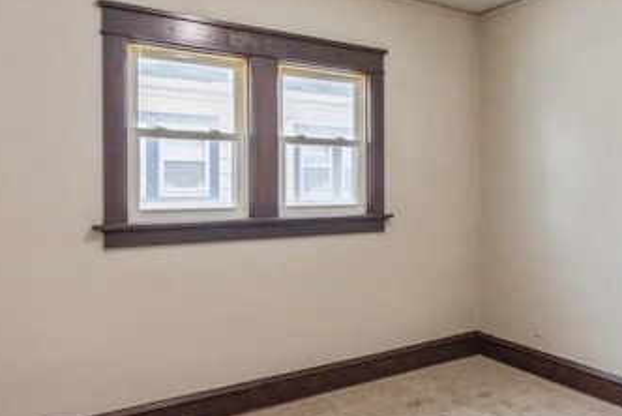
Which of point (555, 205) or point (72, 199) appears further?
point (555, 205)

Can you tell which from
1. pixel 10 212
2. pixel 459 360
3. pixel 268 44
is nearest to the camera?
pixel 10 212

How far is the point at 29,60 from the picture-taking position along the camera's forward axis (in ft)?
9.67

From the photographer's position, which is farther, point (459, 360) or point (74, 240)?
point (459, 360)

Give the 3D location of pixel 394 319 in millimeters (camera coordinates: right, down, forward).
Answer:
(588, 761, 4015)

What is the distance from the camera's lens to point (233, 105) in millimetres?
3495

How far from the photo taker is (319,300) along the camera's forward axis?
3738mm

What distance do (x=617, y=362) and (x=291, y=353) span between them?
76.7 inches

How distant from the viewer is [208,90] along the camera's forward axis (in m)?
3.42

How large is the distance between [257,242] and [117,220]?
773 mm

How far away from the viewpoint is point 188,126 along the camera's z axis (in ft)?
11.0

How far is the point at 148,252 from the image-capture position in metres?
3.24

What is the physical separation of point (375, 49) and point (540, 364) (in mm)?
2369

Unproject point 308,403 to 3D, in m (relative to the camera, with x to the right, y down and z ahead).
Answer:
(0.01, 1.16, 3.58)

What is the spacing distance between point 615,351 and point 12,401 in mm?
3147

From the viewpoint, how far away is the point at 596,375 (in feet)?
11.0

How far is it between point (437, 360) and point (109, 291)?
2247 millimetres

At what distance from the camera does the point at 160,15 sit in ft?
10.5

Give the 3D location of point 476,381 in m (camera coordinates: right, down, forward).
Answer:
(1.10, 1.14, 3.79)

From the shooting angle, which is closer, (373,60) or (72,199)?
(72,199)

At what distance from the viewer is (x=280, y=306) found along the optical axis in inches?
142

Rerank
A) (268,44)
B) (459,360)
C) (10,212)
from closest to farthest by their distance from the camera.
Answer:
1. (10,212)
2. (268,44)
3. (459,360)

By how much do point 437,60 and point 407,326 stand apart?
191cm
